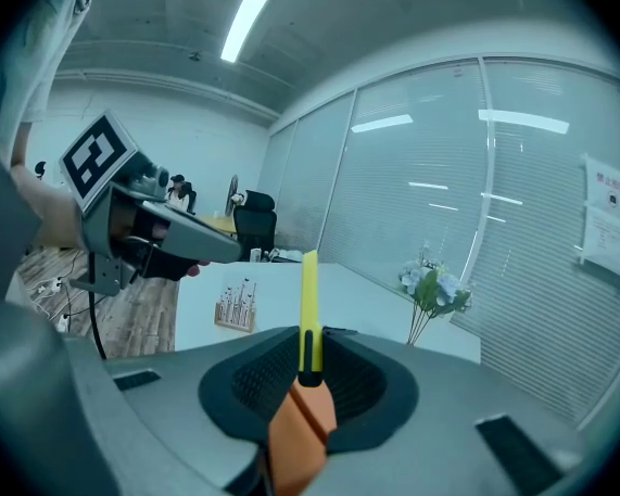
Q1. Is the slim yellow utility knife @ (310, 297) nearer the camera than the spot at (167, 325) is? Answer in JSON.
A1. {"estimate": true}

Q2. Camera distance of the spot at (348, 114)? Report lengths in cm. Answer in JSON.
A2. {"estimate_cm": 128.1}

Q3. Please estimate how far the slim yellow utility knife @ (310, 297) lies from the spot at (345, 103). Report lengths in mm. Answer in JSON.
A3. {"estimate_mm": 1944}

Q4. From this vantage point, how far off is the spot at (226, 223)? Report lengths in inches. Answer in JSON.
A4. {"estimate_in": 68.7}

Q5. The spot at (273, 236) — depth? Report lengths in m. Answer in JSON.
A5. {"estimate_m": 1.664}

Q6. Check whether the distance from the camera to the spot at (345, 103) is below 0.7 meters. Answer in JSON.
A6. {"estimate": false}

